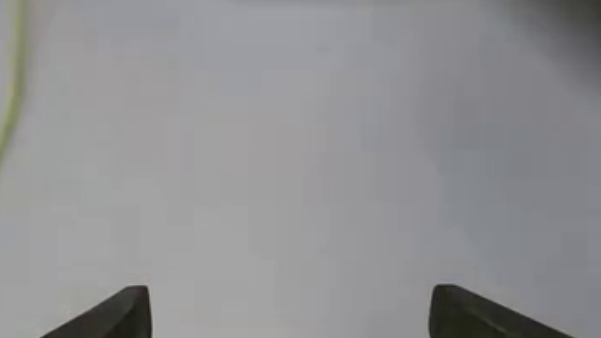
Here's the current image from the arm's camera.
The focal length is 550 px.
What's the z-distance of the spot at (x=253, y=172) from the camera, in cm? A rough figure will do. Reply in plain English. Looking through the camera, the spot at (x=253, y=172) is about 33cm away.
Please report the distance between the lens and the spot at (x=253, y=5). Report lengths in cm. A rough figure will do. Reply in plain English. The spot at (x=253, y=5) lies at roughly 35cm from the camera.
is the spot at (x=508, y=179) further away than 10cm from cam yes
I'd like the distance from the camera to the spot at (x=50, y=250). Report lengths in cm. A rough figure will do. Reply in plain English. In camera coordinates, the spot at (x=50, y=250) has a depth of 33cm.
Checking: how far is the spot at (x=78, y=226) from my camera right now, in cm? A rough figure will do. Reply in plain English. The range from the camera to the spot at (x=78, y=226) is 34cm.
